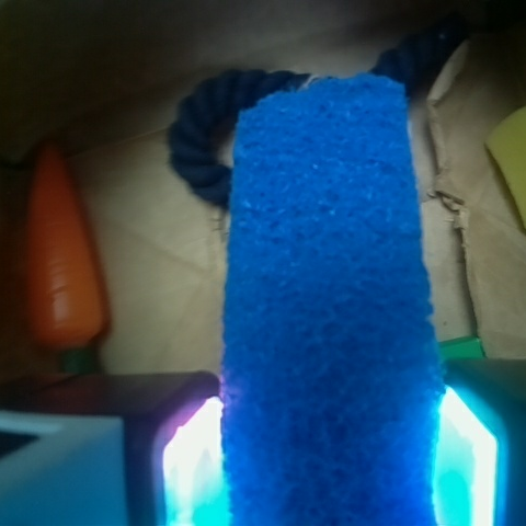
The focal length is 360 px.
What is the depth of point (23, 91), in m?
0.129
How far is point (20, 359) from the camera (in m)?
0.145
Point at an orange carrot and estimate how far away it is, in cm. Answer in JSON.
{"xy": [59, 258], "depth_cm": 15.3}
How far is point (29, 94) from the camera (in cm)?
13.2
